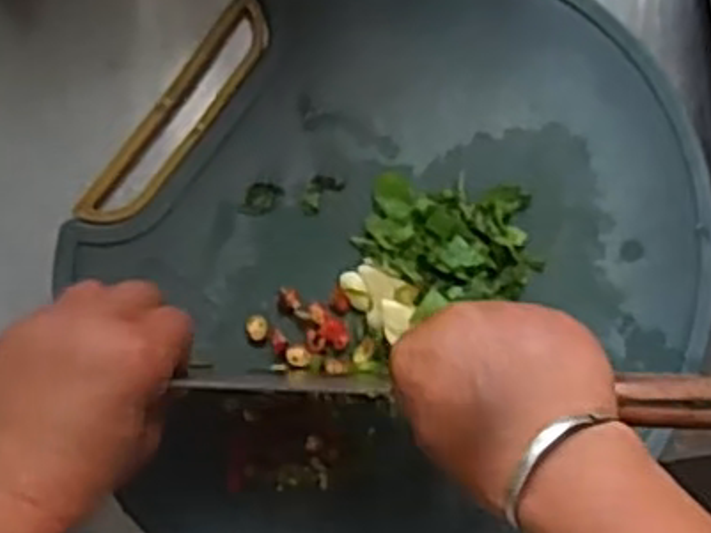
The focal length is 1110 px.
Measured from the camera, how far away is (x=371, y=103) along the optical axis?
60.0 centimetres

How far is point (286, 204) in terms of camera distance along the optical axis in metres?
0.593

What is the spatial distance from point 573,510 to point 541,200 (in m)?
0.236

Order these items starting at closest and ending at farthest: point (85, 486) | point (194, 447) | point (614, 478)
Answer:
point (614, 478) → point (85, 486) → point (194, 447)

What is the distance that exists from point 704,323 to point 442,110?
7.28 inches

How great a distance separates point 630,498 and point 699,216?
0.836 feet

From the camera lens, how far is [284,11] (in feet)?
1.948

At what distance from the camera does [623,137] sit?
60.9 cm

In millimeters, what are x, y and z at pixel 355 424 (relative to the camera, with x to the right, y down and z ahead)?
(0, 83, 585)

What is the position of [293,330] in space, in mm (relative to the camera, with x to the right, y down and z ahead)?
(-33, 34, 585)

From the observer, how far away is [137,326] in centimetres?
47.3

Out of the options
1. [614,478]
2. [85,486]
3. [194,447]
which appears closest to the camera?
[614,478]

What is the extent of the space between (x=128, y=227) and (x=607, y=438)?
0.943 ft

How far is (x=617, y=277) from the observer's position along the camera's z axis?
601mm

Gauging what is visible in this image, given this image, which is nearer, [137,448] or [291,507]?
[137,448]

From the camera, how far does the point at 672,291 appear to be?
1.994ft

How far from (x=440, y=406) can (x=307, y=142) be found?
205mm

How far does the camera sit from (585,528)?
399 millimetres

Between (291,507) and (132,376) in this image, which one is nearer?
(132,376)

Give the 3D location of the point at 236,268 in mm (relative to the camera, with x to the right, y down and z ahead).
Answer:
(-63, 1, 592)

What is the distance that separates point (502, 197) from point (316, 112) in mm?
109

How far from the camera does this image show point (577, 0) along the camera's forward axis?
0.605m

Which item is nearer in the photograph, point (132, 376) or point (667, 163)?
point (132, 376)
